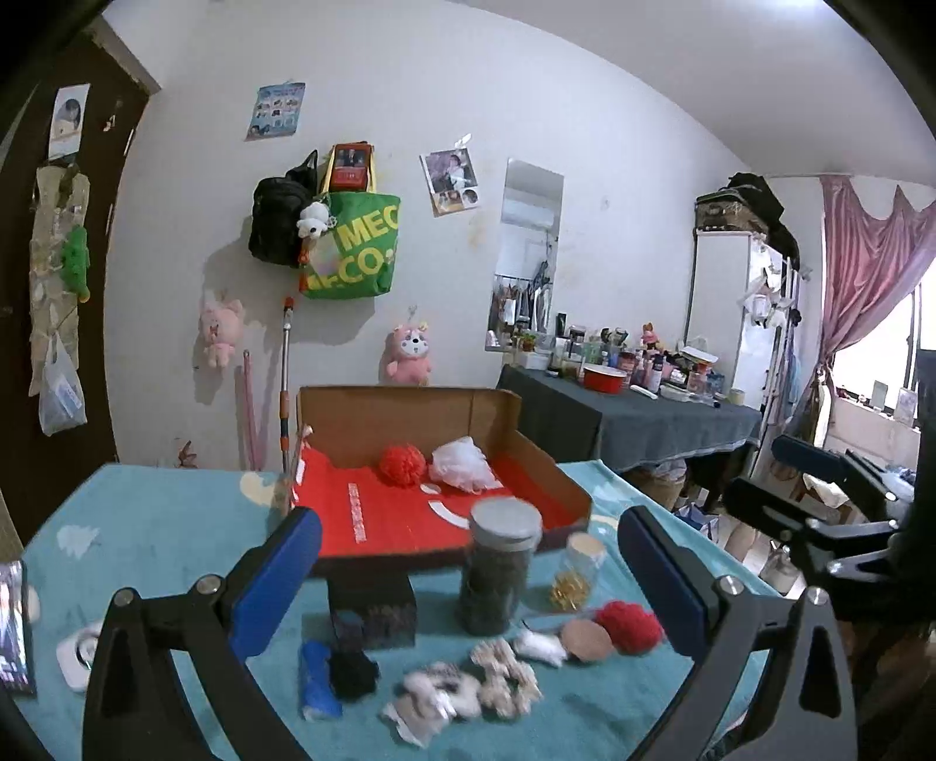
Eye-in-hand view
A gripper closing on the metal lid needs an opening of about 2 inches.
The picture puts the metal lid at a depth of 11 inches.
The cardboard box appears at a camera distance of 20 inches.
The camera depth at the red pompom is 21 inches.
A string stretched from the blue tube at (x=316, y=679) to the cluttered side table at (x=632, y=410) would measure 43 inches.
